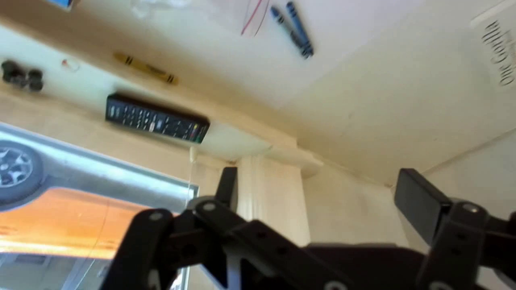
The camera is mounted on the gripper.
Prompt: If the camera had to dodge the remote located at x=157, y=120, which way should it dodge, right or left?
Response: Right.

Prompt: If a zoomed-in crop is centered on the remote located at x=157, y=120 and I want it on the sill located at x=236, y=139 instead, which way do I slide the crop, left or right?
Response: Right.

